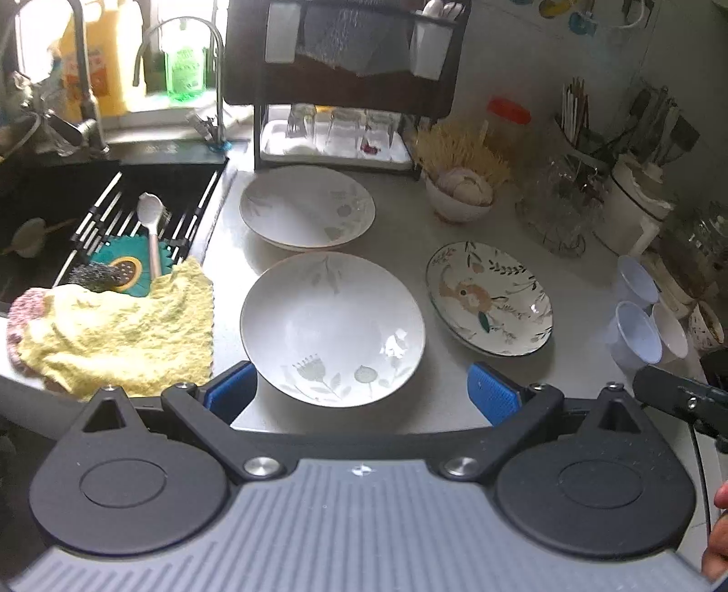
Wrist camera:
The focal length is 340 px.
From the viewpoint of this photo, the surface at (x=403, y=397) is 336 millimeters away.
The estimated depth of the surface at (x=594, y=252) from the camera is 594 millimeters.
From the viewpoint of this photo, the surface at (x=607, y=160) is 615 millimeters away.
Depth-wise, the surface at (x=102, y=118) exceeds the surface at (x=430, y=345) by 150 millimeters.
Straight-line distance, the surface at (x=599, y=227) to the surface at (x=607, y=160): 170 millimeters.
From where the picture was taken, the surface at (x=599, y=227) is about 627 millimeters away.
Taking depth into account, the surface at (x=594, y=252) and the surface at (x=102, y=118) are 1129 millimeters apart.
